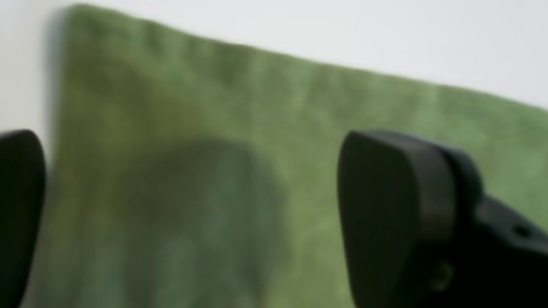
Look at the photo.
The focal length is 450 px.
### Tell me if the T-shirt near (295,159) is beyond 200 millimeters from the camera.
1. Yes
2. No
2

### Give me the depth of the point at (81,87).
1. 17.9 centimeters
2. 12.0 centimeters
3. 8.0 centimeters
2

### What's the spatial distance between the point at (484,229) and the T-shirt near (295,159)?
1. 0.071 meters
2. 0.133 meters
1

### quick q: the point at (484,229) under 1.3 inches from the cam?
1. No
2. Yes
1

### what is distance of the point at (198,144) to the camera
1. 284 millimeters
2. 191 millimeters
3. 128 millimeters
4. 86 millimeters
3

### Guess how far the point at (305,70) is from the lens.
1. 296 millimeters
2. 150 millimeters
2

